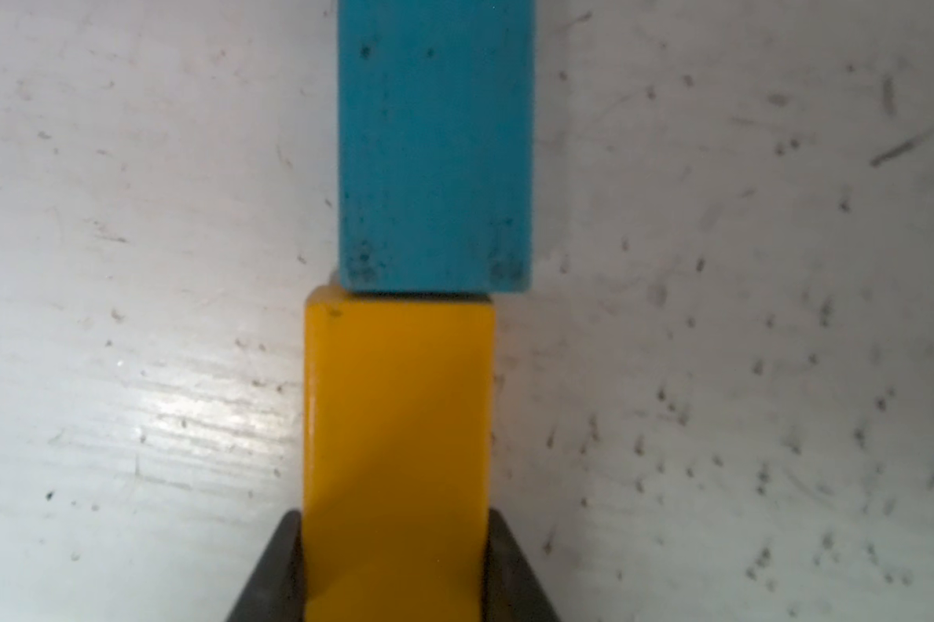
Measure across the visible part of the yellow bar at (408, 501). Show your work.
Physical size ≈ 2.9 cm
Endpoints: (302, 498), (487, 504)
Size in pixels = sqrt((487 - 302)^2 + (504 - 498)^2) = 185 px
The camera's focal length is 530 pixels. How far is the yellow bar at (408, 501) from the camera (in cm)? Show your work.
Depth = focal length * physical size / size in pixels = 530 * 2.9 / 185 = 8.3 cm
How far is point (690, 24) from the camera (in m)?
0.09
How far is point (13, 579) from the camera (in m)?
0.10
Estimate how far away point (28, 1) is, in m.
0.10
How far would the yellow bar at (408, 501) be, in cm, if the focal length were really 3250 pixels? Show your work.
Depth = focal length * physical size / size in pixels = 3250 * 2.9 / 185 = 50.9 cm
